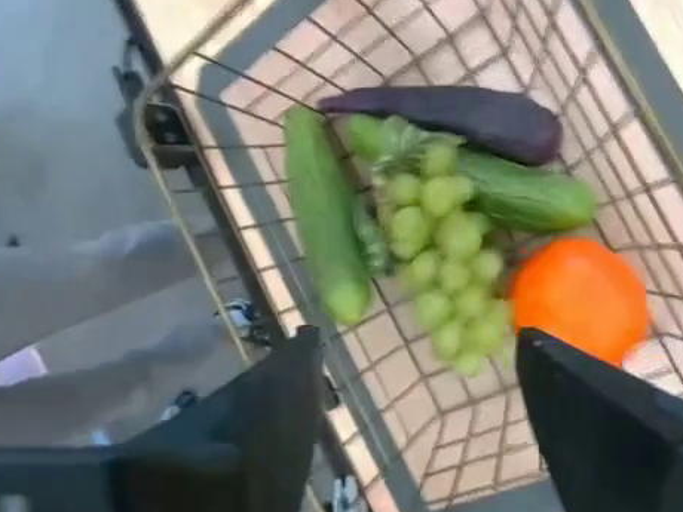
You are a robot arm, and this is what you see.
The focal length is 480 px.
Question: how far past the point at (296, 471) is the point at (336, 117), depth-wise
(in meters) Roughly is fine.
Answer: 0.27 m

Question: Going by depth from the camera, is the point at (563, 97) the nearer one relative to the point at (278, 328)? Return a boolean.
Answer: True

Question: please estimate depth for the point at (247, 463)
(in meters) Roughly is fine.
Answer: 0.06 m

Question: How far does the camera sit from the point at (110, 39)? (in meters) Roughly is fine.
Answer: 1.59 m

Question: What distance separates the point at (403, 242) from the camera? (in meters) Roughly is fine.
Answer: 0.25 m

